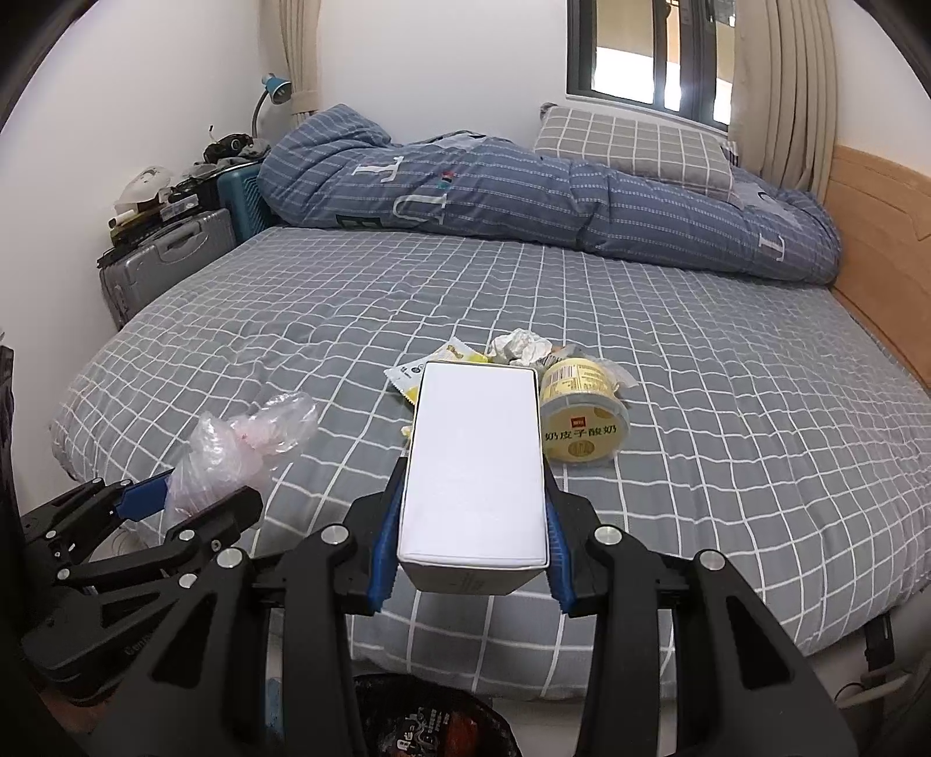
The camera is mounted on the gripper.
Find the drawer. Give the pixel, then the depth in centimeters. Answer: I don't see the drawer anywhere in the frame.
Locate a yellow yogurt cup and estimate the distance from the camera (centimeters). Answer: (581, 420), 27.5 cm
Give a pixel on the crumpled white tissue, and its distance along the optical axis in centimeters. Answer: (521, 346), 39.8 cm
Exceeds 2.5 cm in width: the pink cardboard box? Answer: There isn't a pink cardboard box in this view.
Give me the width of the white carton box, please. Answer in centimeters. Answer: The real width of the white carton box is roughly 3.8 cm.
